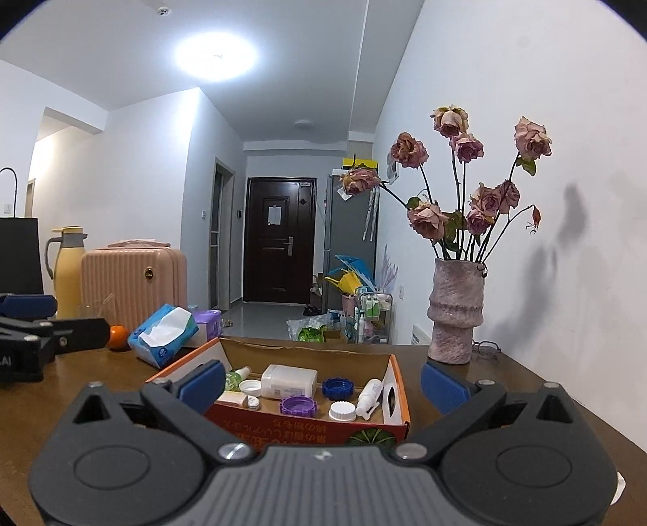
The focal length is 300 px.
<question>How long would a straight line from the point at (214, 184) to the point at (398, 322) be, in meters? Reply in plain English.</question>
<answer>Measured point to point, the point at (214, 184) and the point at (398, 322) are 2.88 metres apart.</answer>
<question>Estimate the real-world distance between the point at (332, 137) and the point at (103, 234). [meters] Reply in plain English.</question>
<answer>The estimated distance from the point at (103, 234) to the point at (332, 137) is 3.43 metres.</answer>
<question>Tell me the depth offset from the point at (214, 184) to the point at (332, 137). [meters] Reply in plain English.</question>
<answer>The extra depth of the point at (332, 137) over the point at (214, 184) is 0.65 metres.</answer>
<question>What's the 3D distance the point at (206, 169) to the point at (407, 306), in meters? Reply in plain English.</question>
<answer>The estimated distance from the point at (407, 306) to the point at (206, 169) is 2.79 metres.</answer>
